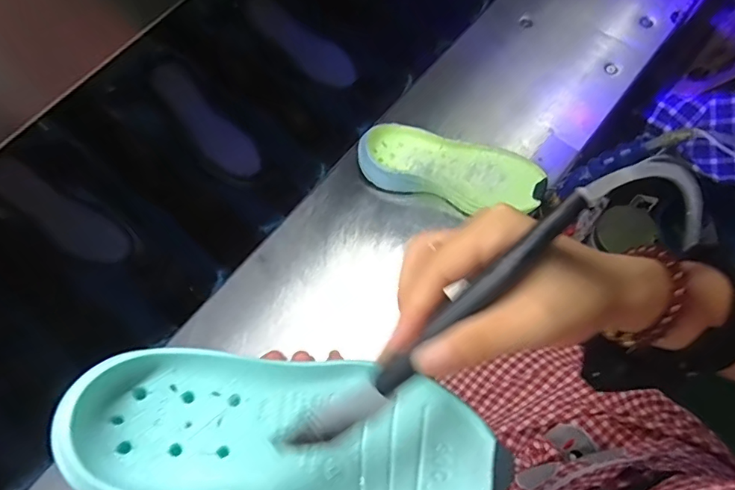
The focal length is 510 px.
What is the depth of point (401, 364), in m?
0.213
